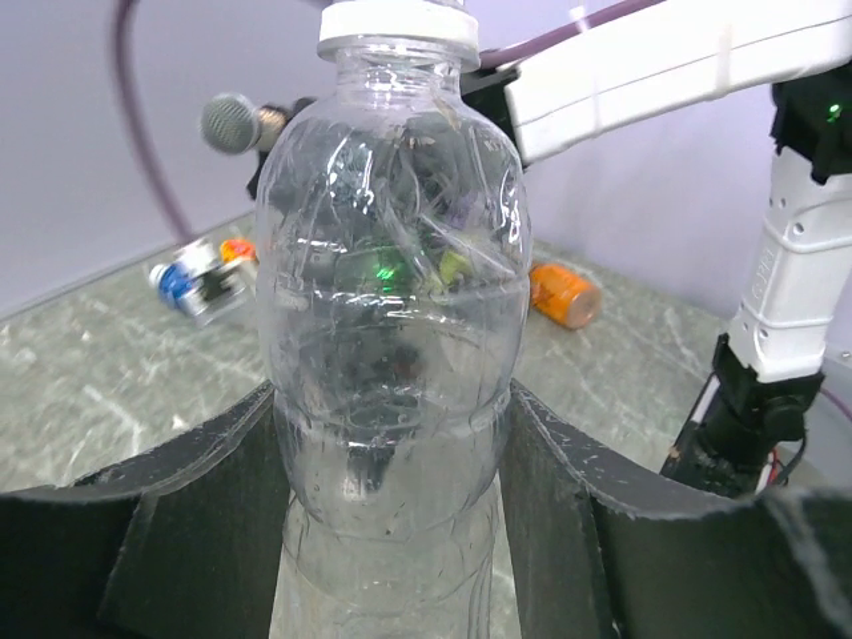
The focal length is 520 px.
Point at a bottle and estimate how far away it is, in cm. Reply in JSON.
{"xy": [394, 222], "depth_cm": 9.1}
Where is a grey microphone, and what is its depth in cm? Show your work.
Pixel: (237, 127)
Edge pixels: (231, 153), (250, 101)
Apparent span = sqrt((250 - 231)^2 + (153 - 101)^2) = 55 px
Real span: about 4.8 cm
Depth = focal length * real span / apparent span = 520 * 4.8 / 55 = 45.4 cm
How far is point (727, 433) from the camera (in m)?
0.514
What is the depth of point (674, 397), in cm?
61.6
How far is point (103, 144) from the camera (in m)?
0.647
